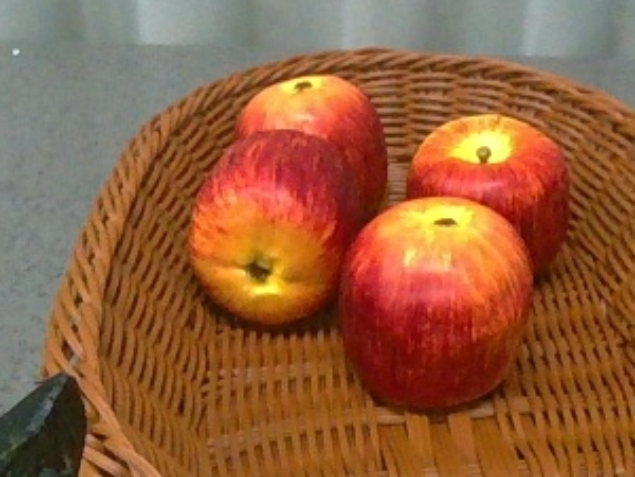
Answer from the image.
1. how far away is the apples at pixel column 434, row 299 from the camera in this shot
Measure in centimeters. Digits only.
27.1
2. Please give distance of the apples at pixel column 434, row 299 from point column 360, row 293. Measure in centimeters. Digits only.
2.6
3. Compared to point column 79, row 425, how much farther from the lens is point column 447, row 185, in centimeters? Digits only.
22.9
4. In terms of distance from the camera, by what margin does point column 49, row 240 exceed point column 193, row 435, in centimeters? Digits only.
13.9
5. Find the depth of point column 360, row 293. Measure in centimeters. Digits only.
28.4
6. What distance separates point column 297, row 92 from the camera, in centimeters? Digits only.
37.2
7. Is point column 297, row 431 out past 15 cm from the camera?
Yes.
